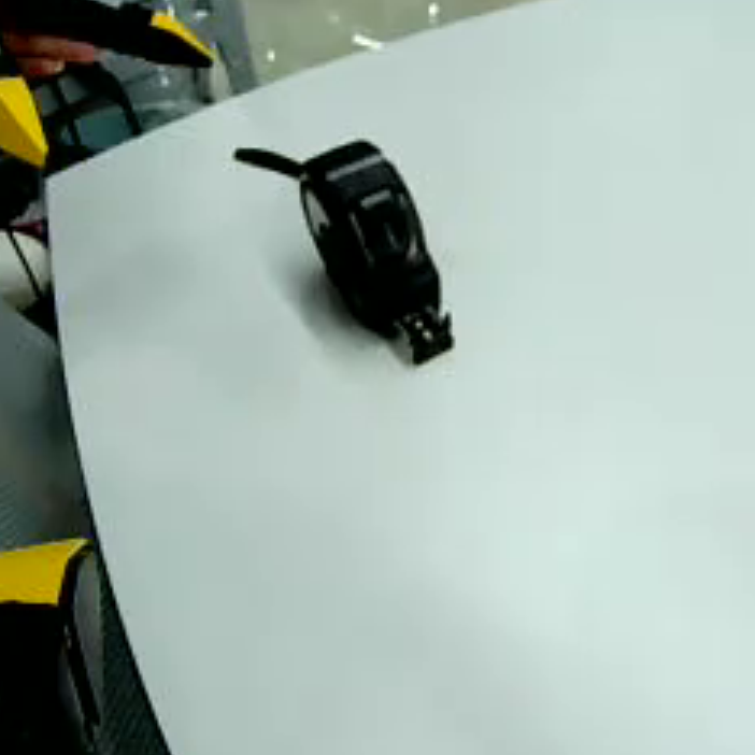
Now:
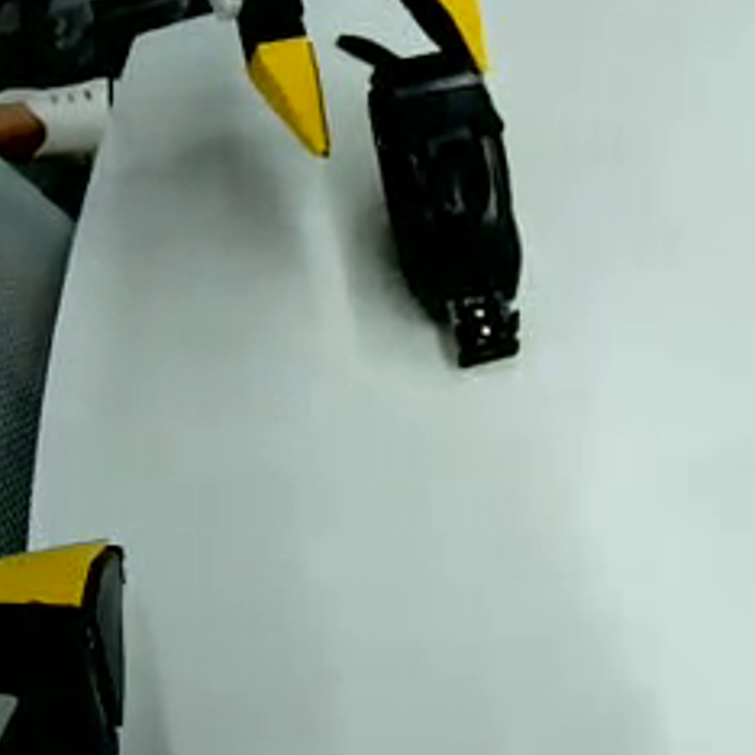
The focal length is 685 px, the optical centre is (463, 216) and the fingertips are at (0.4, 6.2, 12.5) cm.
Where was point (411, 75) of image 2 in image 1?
[330, 165]
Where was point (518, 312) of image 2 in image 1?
[448, 316]
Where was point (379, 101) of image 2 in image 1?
[313, 187]
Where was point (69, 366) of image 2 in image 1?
[94, 451]
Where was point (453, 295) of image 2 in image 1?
[396, 315]
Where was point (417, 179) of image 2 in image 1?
[357, 234]
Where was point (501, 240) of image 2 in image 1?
[423, 269]
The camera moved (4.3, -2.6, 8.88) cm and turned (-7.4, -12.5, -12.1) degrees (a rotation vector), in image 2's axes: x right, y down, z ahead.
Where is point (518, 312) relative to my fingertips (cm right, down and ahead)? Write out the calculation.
Match in image 1: (448, 316)
Lens distortion: small
Without the rotation = (448, 316) rotated by (7.4, 12.5, 12.1) degrees = (586, 239)
Shift in y = 239 - 312 = -73 px
Pixels from centre = 239 - 216 = 23 px
Depth = (focal length × move down - pixels from centre × move ahead) / shift = (685 × (-2.6) - 23 × 8.88) / (-73) = (-1781 - 204.24) / (-73) = -1985.24 / (-73) = 27.2 cm
Right of the camera = (x - centre x) × depth / focal length = (518 - 463) × 27.2 / 685 = 2.2 cm
Down from the camera = (y - centre y) × depth / focal length = (312 - 216) × 27.2 / 685 = 3.8 cm
Offset = (right, down, depth) - fingertips = (2.2, 3.8, 27.2) - (0.4, 6.2, 12.5) = (1.8, -2.4, 14.7) cm
Would closing now pinch that exact spot? no
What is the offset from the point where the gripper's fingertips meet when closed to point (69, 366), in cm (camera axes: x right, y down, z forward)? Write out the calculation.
Match in image 1: (94, 451)
Lens distortion: large, but it mostly cancels out here
Without the rotation = (94, 451) rotated by (7.4, 12.5, 12.1) degrees = (249, 282)
Shift in x = 249 - 69 = 180 px
Pixels from centre = 249 - 463 = -214 px
Depth = (focal length × move right - pixels from centre × move ahead) / shift = (685 × 4.3 - (-214) × 8.88) / 180 = (2945.5 - (-1900.32)) / 180 = 4845.82 / 180 = 26.9 cm
Right of the camera ≈ -17.9 cm
Down from the camera ≈ 6.8 cm
Offset = (right, down, depth) - fingertips = (-17.9, 6.8, 26.9) - (0.4, 6.2, 12.5) = (-18.3, 0.6, 14.4) cm
Would closing now pinch that exact spot? no
